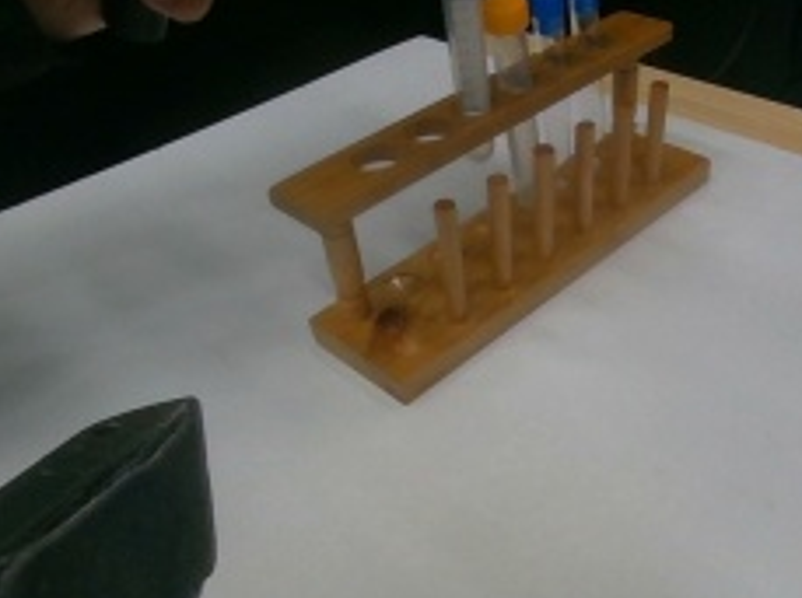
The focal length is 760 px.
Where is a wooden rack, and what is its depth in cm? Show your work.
Pixel: (418, 316)
Edge pixels: (450, 96), (550, 296)
Size in the image = √((550 − 450)² + (296 − 96)²) = 224 px
Real size ≈ 10.3 cm
Distance from the camera = focal length × real size / size in the image = 760 × 10.3 / 224 = 34.9 cm
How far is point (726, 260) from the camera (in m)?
0.39
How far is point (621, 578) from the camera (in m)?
0.26
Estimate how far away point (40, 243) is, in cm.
45.1
